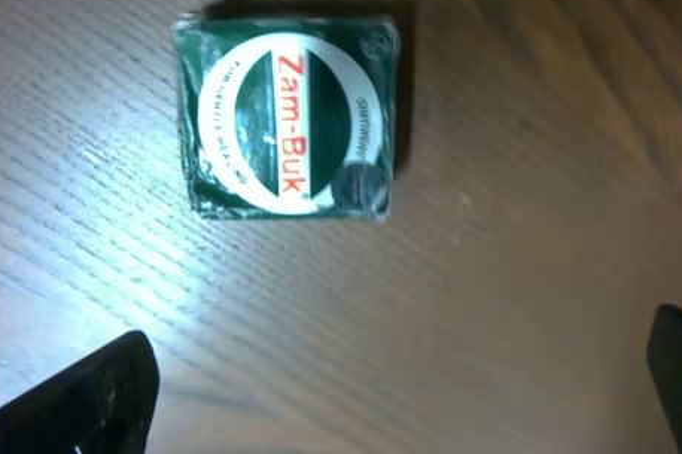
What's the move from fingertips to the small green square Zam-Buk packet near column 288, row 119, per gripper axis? Left: 2.9 cm / up: 3.0 cm / forward: 6.4 cm.
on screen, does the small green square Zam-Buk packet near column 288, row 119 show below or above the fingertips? Above.
